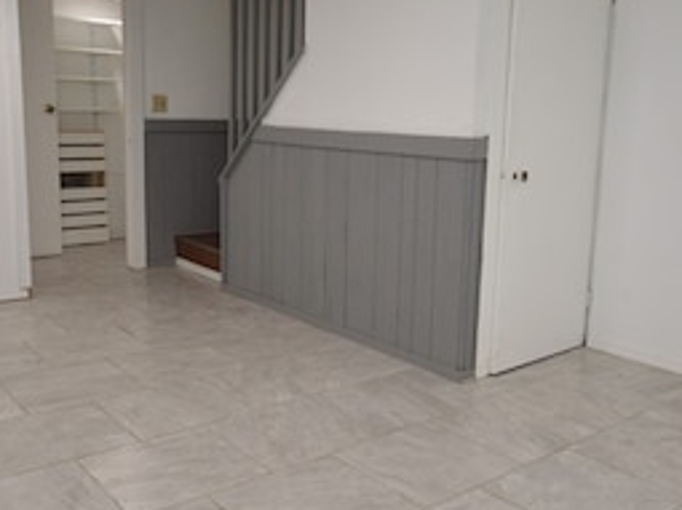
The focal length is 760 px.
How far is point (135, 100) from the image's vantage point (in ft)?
19.6

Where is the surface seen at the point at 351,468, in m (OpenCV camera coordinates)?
(0.05, 0.80, 2.88)

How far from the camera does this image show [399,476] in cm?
281

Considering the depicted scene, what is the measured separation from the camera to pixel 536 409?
3448 mm

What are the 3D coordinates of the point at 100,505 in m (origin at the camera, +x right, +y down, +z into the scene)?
(-0.79, 0.84, 2.60)

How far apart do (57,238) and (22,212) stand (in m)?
1.62

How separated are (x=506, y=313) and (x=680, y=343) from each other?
0.96 meters

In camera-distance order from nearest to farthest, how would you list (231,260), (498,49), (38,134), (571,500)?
(571,500), (498,49), (231,260), (38,134)

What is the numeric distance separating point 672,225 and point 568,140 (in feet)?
2.32

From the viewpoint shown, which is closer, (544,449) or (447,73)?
(544,449)

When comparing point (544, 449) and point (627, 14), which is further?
point (627, 14)

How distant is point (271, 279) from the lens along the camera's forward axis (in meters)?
5.14

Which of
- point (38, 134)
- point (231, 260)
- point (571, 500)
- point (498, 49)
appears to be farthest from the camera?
point (38, 134)

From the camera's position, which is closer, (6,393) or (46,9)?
(6,393)

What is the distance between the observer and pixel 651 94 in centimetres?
390

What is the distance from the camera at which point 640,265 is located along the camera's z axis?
4.06m

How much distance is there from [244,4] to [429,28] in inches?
76.0

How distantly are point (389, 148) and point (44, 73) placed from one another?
382cm

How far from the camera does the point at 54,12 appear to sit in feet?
22.5

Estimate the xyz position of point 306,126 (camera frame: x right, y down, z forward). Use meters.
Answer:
(-0.20, -0.79, 4.64)

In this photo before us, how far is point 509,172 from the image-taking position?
370cm

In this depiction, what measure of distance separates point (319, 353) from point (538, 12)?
2133mm

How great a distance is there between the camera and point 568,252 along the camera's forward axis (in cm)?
413
